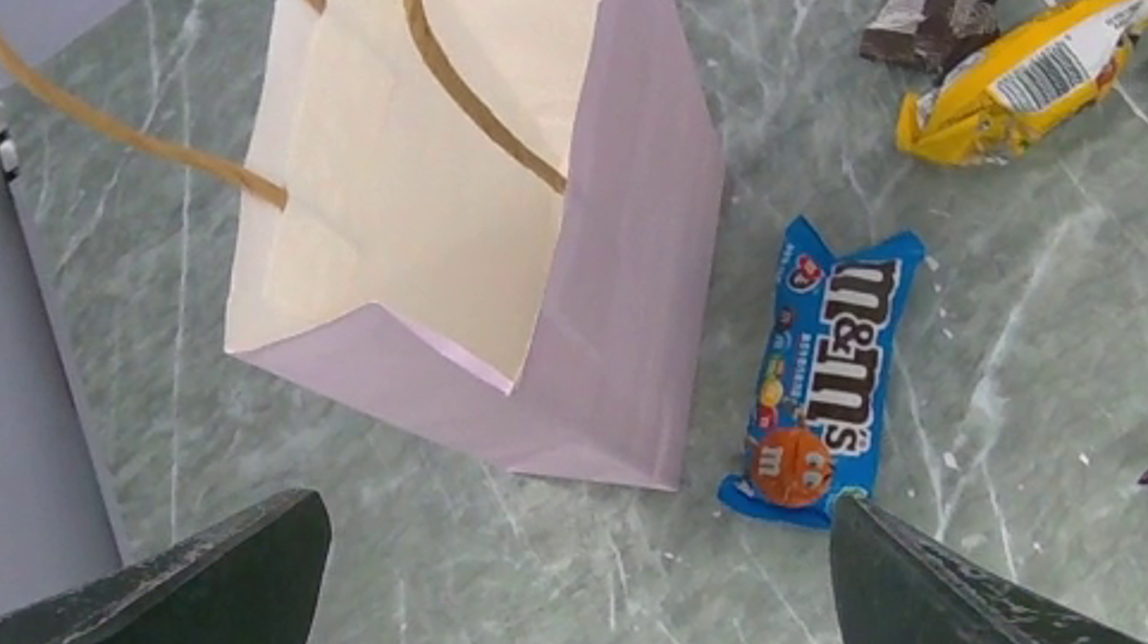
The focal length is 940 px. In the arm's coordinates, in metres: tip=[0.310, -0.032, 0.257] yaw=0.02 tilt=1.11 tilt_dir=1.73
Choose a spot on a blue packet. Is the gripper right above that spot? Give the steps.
Blue packet: pixel (822, 385)
Going straight down, the gripper lands at: (780, 581)
Offset right in the picture: about 0.021 m
Offset up in the picture: about 0.074 m
Picture right, in the arm's axes = (cos(yaw), sin(yaw)) = (cos(0.02), sin(0.02)) = (1.000, 0.020)
Picture up, in the arm's axes = (-sin(yaw), cos(yaw)) = (-0.020, 1.000)
Move = offset right * picture right + offset up * picture up = 0.021 * (1.000, 0.020) + 0.074 * (-0.020, 1.000) = (0.020, 0.074) m
Goal = tip + move = (0.310, -0.032) + (0.020, 0.074) = (0.330, 0.042) m
Distance to move = sqrt(0.020^2 + 0.074^2) = 0.077 m
Lined up (within 0.02 m)? 0.077 >= 0.02, so no
